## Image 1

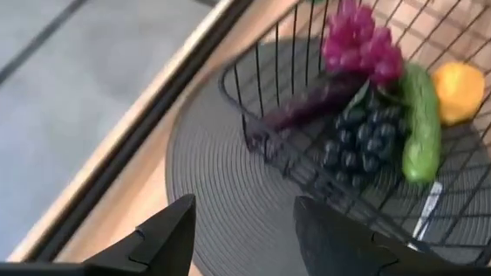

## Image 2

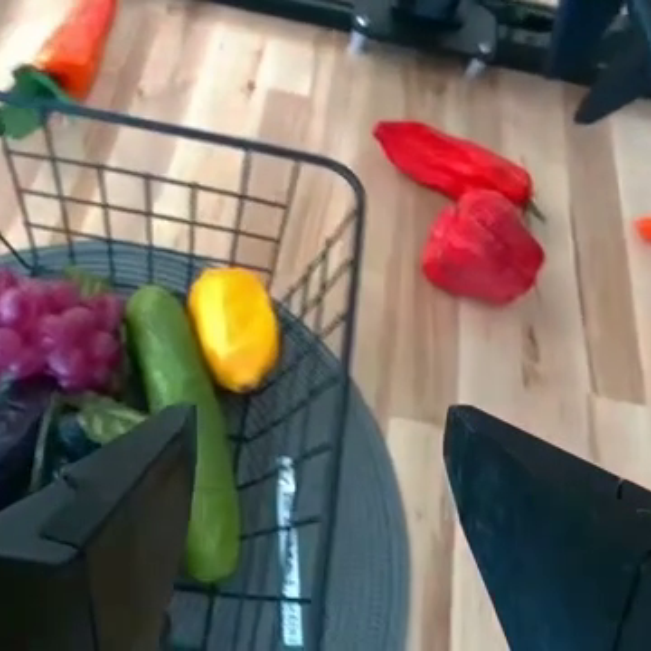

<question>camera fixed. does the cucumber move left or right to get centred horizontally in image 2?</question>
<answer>right</answer>
